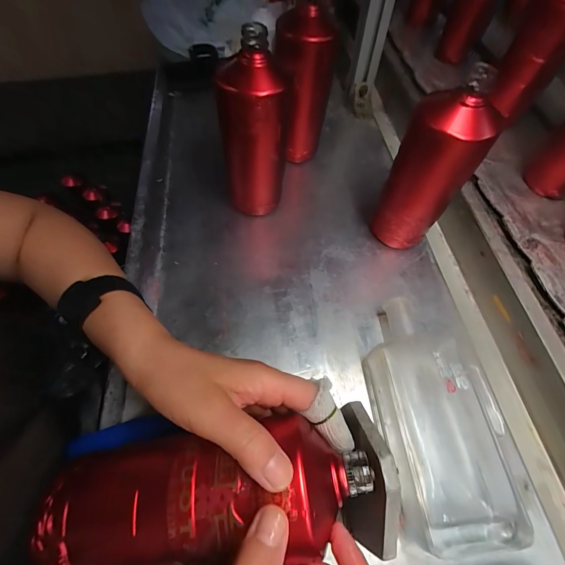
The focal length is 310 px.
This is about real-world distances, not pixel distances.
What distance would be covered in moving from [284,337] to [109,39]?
1.067 metres

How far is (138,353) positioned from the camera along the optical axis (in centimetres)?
20.6

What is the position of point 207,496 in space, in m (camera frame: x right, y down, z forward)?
(-0.043, 0.123, 0.178)

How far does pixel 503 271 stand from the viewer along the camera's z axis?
1.255 ft

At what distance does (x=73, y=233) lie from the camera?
29.4 centimetres

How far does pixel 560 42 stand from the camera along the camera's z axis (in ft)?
1.464

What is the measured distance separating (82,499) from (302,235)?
0.360m

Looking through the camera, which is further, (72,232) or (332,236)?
(332,236)

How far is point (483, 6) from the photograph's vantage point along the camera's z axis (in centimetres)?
63.4

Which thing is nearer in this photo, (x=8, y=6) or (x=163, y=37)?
(x=163, y=37)

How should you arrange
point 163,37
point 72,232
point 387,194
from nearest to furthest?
point 72,232 < point 387,194 < point 163,37

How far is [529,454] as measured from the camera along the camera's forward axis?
34.3 cm

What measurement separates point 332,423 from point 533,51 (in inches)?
24.17

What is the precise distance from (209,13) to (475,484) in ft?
3.039

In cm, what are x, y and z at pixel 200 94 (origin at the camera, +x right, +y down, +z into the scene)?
(-15.4, -35.2, 58.1)

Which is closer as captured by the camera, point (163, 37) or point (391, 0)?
point (391, 0)

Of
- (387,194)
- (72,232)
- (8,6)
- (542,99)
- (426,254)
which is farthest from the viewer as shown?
(8,6)

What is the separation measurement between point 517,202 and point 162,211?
525 millimetres

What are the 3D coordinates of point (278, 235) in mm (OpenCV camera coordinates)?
(-6, -68, 447)

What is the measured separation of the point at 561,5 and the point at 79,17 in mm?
1143

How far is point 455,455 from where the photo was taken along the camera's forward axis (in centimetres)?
29.5

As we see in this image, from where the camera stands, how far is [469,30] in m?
0.677

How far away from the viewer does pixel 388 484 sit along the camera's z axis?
18.7 cm
